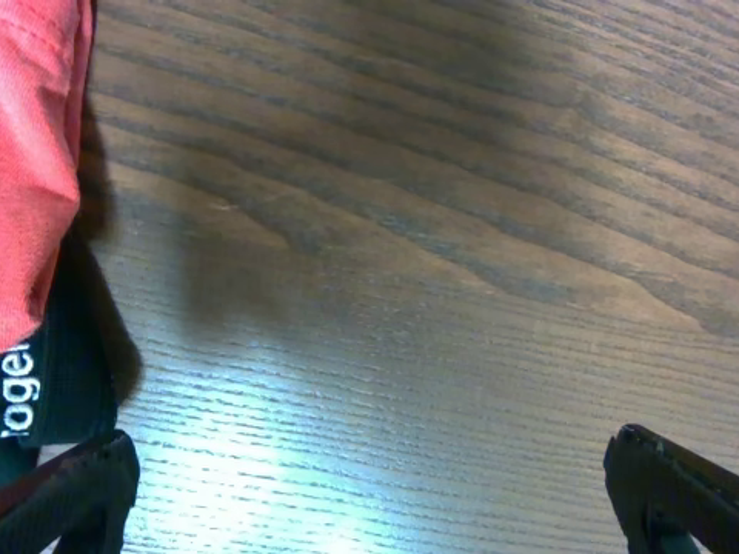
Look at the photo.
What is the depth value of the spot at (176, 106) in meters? 0.162 m.
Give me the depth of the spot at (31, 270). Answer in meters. 0.122 m.
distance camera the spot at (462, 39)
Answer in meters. 0.173 m.
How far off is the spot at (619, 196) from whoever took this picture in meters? 0.185 m.
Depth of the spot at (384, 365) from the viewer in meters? 0.176 m.
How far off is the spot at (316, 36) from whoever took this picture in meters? 0.167 m.
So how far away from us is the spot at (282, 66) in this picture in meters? 0.166 m.
